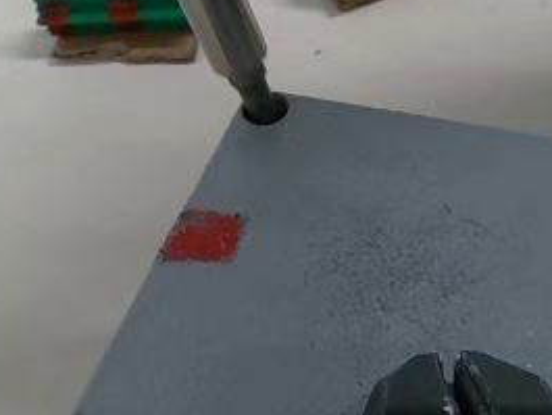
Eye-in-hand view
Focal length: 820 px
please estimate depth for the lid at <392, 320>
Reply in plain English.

Its depth is about 0.106 meters.

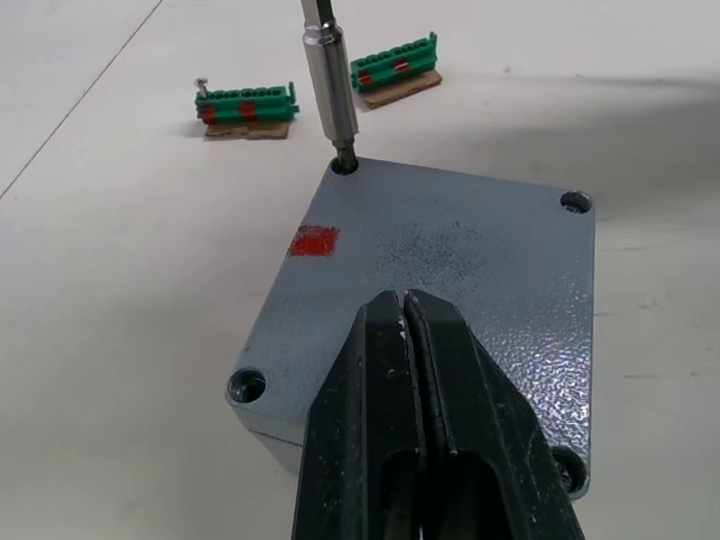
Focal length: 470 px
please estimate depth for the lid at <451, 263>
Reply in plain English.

Its depth is about 0.113 meters.

